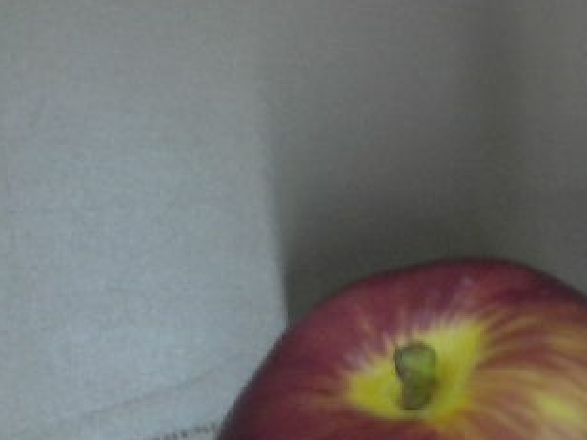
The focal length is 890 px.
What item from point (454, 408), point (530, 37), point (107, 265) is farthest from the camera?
point (107, 265)

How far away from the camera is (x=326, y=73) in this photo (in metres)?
0.16

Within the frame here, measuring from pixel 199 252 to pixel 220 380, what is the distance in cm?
2.7

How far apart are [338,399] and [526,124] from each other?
0.197 feet

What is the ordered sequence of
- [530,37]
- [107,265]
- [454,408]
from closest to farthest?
[454,408], [530,37], [107,265]

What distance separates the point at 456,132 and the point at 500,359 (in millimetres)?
45

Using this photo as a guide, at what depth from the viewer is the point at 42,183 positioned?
17.4 centimetres

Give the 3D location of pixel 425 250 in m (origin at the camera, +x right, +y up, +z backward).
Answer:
(0.025, -0.006, -0.166)

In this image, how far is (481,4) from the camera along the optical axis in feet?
0.50

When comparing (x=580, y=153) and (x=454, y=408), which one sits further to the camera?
(x=580, y=153)

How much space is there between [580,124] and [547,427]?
0.06 meters

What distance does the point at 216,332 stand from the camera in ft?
0.58

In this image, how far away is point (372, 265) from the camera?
169 mm

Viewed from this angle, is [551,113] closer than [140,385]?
Yes

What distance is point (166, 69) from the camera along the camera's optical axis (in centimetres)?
16.4

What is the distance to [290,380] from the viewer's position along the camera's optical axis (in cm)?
14.2

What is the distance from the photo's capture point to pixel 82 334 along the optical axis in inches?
7.19

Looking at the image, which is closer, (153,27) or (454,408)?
(454,408)

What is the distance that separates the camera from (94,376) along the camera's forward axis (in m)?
0.18

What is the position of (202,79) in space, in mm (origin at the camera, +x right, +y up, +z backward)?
(-16, 26, -163)

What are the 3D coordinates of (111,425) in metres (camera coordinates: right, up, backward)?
(-0.036, -0.041, -0.188)

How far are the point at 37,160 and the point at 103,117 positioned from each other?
16 mm

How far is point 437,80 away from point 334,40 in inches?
0.78
